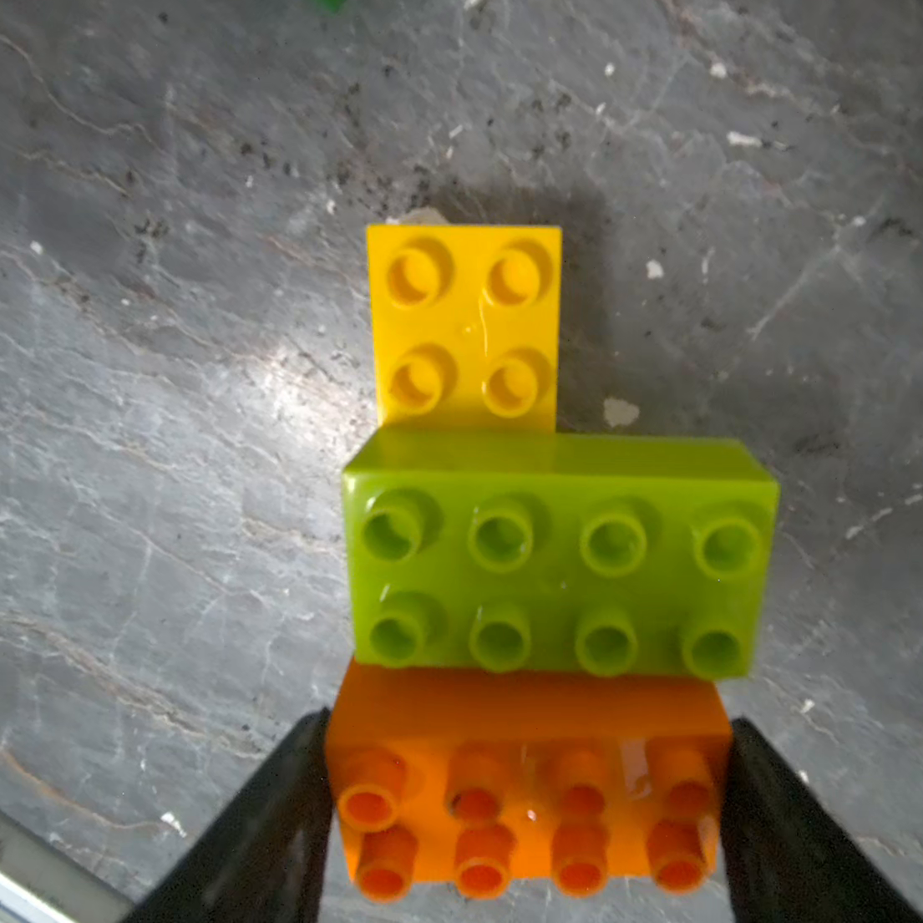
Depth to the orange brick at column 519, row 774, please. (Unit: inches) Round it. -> 3 in
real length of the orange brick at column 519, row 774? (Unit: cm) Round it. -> 6 cm
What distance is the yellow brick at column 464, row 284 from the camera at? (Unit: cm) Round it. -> 9 cm
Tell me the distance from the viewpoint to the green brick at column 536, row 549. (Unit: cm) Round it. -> 8 cm
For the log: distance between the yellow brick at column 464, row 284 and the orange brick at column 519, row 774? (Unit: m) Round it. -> 0.07 m
